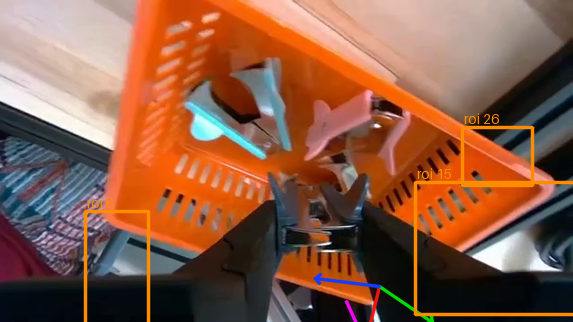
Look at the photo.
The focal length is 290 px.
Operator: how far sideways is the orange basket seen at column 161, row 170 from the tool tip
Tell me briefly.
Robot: 3 inches left or so.
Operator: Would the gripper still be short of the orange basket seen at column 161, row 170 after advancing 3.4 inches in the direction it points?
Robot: No
